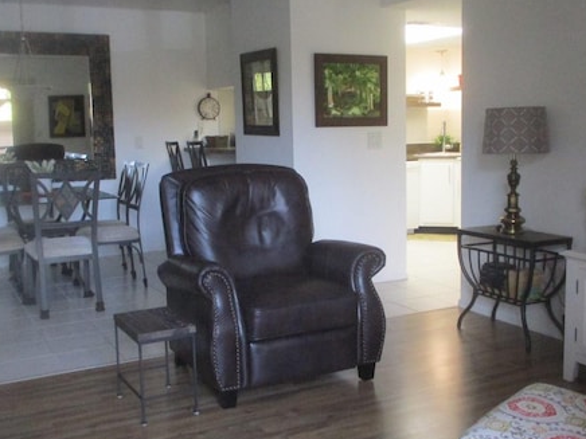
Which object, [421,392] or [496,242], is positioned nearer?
[421,392]

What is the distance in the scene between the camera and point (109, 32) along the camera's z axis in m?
7.43

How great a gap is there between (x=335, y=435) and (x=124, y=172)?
454 cm

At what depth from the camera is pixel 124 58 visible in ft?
24.7

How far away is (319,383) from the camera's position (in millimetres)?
3694

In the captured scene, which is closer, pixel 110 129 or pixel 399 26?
pixel 399 26

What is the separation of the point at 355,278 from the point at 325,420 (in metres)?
0.72

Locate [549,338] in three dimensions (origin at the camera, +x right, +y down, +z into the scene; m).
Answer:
(1.54, 0.72, 4.37)

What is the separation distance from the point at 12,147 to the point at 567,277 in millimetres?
5546

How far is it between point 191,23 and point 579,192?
4.96 metres

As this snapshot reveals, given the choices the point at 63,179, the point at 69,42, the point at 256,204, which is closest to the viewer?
the point at 256,204

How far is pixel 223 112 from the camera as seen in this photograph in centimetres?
814

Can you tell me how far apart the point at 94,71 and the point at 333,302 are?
191 inches

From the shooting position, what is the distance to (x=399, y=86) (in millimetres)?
5939

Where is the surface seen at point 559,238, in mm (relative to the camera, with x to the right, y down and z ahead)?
(1534, 108, 4177)

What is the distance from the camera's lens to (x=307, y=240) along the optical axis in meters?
4.03

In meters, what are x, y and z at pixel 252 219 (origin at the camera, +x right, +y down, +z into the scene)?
(-0.22, 0.00, 3.94)

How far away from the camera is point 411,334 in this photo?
4513 mm

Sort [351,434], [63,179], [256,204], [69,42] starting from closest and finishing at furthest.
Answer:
[351,434], [256,204], [63,179], [69,42]

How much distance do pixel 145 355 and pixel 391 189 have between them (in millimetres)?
2645

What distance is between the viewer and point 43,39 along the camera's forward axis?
7.10 meters

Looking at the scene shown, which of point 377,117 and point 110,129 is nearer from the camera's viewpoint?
point 377,117

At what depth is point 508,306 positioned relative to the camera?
4770 millimetres
